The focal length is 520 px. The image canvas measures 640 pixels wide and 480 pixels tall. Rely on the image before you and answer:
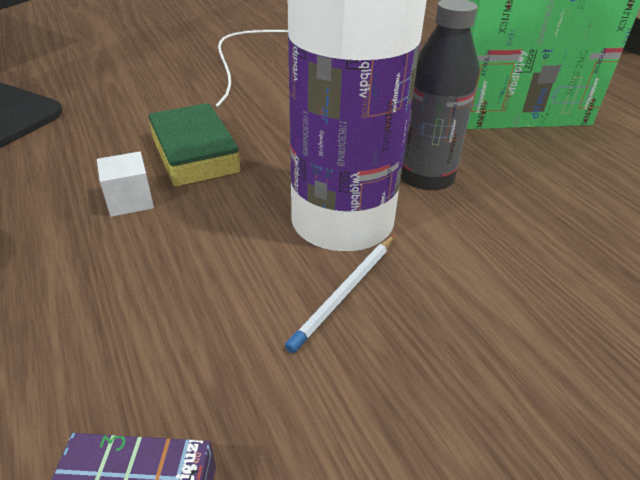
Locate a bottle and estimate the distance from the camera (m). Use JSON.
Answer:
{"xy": [442, 98], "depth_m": 0.424}

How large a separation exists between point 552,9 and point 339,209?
0.993 feet

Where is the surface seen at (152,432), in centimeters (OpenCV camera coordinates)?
(-9.5, 10.9, 29.7)

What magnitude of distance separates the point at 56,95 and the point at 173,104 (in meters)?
0.141

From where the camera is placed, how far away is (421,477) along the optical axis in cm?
28.0

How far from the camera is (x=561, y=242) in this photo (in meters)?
0.431

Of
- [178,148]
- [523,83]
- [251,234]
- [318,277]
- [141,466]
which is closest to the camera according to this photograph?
[141,466]

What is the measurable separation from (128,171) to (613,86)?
1.957 ft

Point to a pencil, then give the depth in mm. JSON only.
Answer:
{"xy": [336, 298], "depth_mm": 367}

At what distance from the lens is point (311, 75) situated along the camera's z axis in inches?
13.09

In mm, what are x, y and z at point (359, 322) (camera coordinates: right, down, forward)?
(27, 57, 361)

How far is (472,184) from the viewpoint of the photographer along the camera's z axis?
0.492 metres

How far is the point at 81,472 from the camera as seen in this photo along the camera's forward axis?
0.249 meters

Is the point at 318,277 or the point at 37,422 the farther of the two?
the point at 318,277

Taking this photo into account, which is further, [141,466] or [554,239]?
[554,239]

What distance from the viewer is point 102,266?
398 millimetres

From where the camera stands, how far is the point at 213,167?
18.93 inches

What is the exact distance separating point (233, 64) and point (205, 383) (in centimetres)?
49.3

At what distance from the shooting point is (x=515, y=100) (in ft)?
1.820
